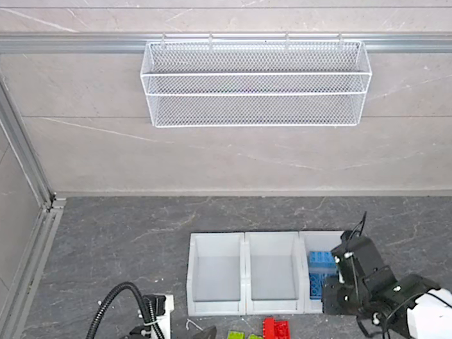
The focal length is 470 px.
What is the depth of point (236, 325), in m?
0.990
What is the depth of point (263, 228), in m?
1.164
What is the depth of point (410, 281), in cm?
65.2
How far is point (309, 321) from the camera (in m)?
0.997
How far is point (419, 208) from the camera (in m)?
1.212
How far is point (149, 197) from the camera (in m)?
1.237
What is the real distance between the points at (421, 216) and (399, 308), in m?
0.651
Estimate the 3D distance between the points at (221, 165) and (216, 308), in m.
0.397
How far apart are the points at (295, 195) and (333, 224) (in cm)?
13.0
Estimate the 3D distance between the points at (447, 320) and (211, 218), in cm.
71.7
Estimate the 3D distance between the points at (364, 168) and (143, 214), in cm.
58.4
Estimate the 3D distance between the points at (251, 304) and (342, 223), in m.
0.354
